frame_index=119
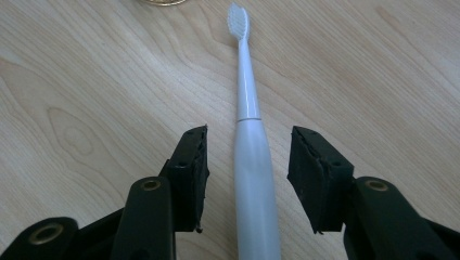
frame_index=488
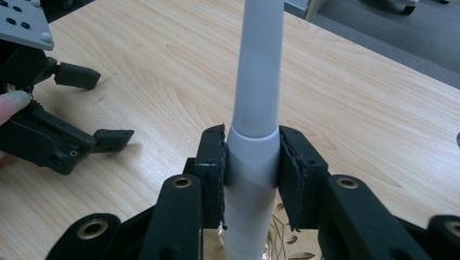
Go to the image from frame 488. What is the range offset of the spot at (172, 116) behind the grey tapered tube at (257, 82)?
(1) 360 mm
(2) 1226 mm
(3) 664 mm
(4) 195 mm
4
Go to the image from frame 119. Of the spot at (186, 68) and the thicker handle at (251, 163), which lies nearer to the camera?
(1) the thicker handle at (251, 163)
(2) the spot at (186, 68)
1
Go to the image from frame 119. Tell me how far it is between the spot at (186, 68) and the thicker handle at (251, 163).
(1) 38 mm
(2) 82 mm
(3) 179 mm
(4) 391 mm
2
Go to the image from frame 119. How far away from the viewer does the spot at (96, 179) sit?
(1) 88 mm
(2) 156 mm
2
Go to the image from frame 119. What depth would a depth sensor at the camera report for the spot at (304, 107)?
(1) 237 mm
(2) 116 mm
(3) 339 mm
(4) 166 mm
4
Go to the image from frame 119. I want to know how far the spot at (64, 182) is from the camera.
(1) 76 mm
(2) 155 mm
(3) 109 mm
2
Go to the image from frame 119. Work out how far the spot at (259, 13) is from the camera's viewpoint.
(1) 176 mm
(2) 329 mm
1
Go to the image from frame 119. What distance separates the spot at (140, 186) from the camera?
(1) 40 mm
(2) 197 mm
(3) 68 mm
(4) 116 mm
3
